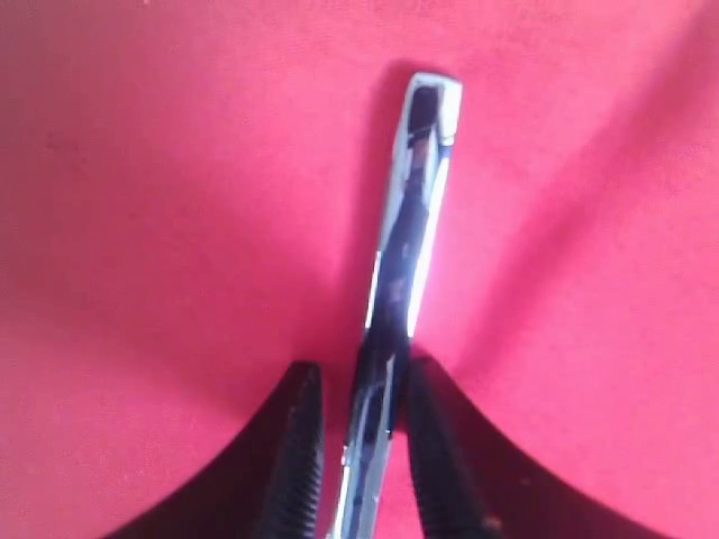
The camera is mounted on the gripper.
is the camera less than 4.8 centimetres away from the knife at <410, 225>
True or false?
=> False
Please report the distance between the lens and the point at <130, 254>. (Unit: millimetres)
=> 108
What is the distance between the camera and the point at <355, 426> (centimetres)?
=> 11.6
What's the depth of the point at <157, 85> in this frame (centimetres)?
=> 9.7
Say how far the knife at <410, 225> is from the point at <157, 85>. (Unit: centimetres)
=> 5.1
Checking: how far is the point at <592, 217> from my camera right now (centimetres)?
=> 10.4
